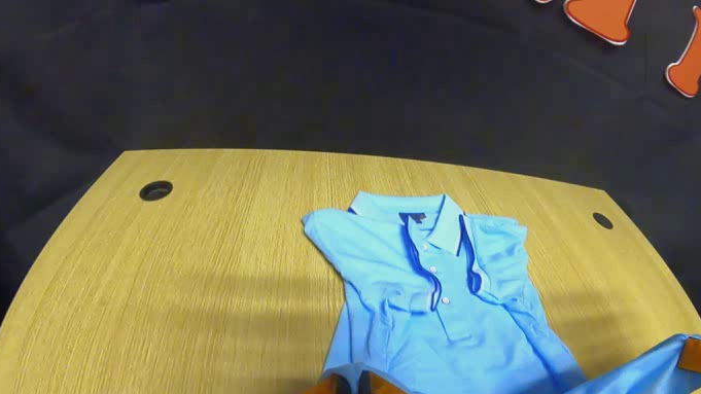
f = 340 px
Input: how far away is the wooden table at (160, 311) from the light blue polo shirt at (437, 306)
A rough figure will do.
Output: 30 cm
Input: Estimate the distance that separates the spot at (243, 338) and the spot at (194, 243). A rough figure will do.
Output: 17 cm
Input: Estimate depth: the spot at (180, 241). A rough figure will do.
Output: 38 cm
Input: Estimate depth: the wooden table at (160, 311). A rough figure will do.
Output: 28 cm
